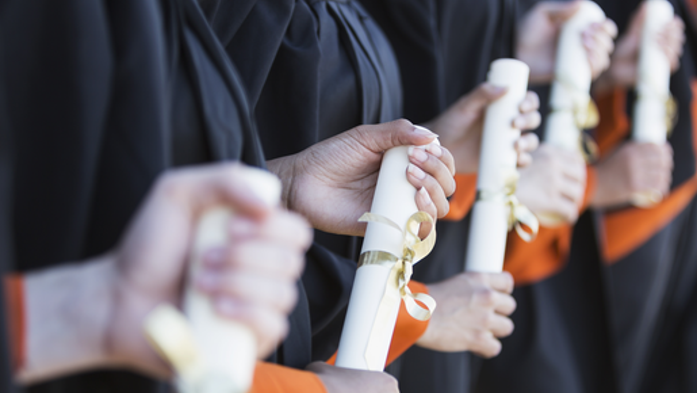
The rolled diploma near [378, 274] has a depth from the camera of 110.6 cm.
